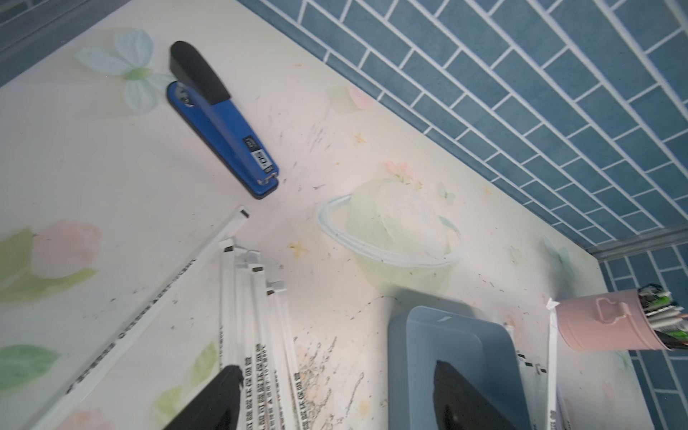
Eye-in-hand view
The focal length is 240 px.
### how far forward must the claw go to be level with the blue stapler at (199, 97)
Answer in mm. Just the number.
207

### which way to nudge the arm for the blue stapler, left or right
left

### Would you say the end effector should go up or down, in its camera view, to point directly at the blue stapler?
up

